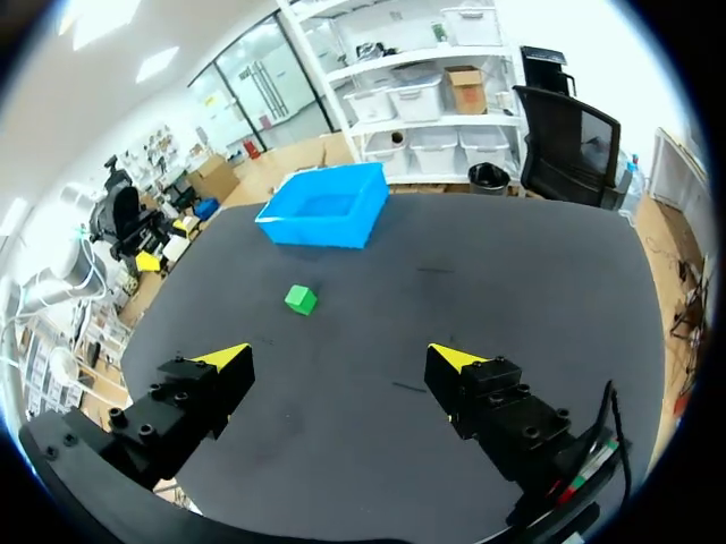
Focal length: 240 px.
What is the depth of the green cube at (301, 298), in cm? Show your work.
Actual size ≈ 4.3 cm
Edge pixels: (288, 292), (314, 305)
Apparent size = sqrt((314 - 288)^2 + (305 - 292)^2) = 29 px
Depth = focal length * actual size / apparent size = 240 * 4.3 / 29 = 35.6 cm
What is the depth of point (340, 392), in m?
0.251
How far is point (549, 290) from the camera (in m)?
0.225
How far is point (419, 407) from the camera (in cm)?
21.0
